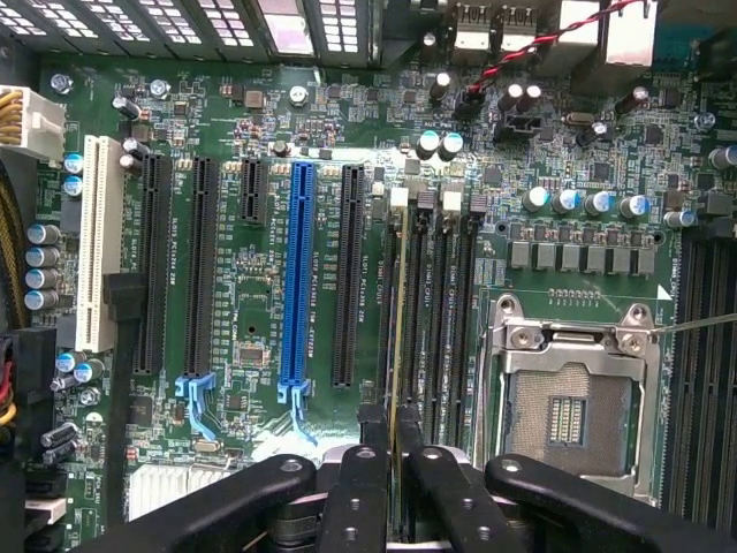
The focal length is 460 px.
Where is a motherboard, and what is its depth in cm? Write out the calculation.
Position in the image: (343, 244)
Edges: (39, 300), (674, 306)
Size in the image = √((674 - 39)² + (306 - 300)²) = 635 px
Physical size ≈ 26.8 cm
Distance = focal length · physical size / size in the image = 460 · 26.8 / 635 = 19.4 cm
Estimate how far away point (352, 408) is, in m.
0.19
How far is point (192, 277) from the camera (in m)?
0.19
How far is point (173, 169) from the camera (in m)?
0.19
